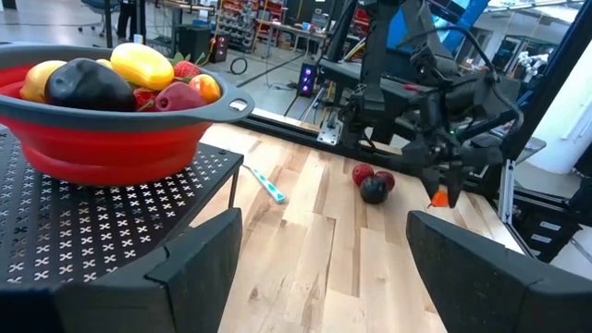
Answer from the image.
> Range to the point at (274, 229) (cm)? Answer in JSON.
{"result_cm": 38.2}
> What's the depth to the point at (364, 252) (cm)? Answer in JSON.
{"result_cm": 38.4}
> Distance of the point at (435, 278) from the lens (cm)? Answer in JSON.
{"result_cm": 8.9}
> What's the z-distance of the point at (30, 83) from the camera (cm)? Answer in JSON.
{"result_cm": 21.4}
